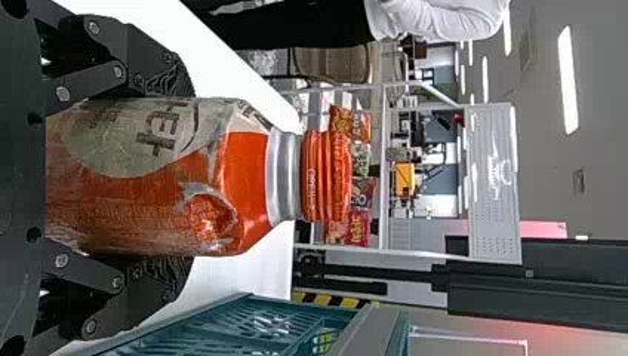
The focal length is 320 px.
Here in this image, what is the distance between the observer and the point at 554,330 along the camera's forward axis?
5.810 ft

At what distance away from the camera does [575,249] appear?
1.283 m

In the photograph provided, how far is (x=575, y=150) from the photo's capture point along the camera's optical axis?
3.593m

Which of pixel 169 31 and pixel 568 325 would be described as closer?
pixel 169 31

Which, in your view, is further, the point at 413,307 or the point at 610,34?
the point at 610,34

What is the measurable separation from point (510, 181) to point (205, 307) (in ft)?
4.472

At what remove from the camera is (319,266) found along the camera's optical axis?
1.493m

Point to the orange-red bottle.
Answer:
[147,195]

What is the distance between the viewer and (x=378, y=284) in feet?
5.473

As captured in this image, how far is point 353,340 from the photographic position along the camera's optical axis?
0.296 m

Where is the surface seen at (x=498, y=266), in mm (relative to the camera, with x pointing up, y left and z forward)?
(-364, -750, 1297)

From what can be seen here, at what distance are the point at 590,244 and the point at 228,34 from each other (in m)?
1.710

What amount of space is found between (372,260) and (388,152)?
95.9cm

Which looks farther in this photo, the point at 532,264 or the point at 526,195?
the point at 526,195

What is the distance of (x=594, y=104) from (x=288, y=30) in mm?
3658

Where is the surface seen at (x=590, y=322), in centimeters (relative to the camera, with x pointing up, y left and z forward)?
(-56.2, -106.4, 122.6)

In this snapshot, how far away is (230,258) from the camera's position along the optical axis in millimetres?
467

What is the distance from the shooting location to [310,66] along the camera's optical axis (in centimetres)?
203.4
